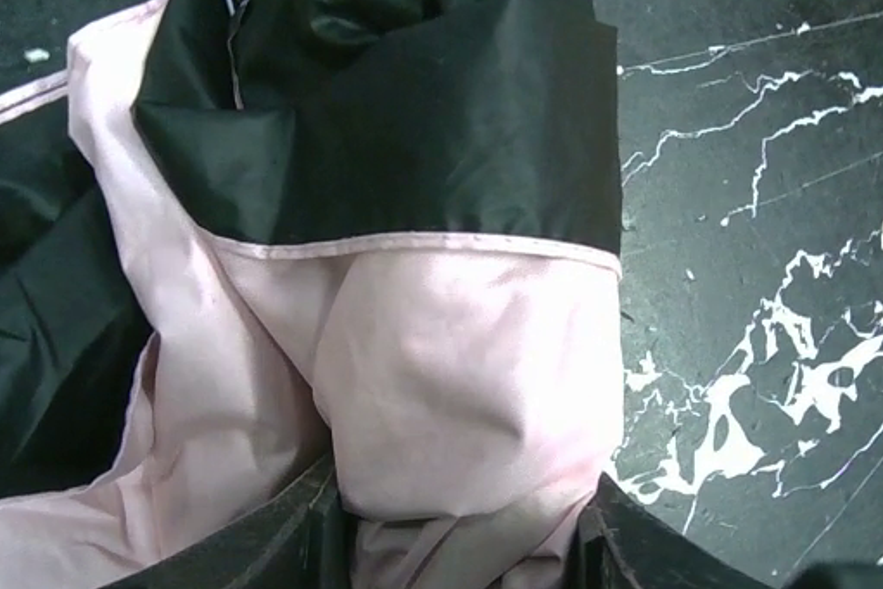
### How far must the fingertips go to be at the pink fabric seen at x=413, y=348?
roughly 5.3 cm

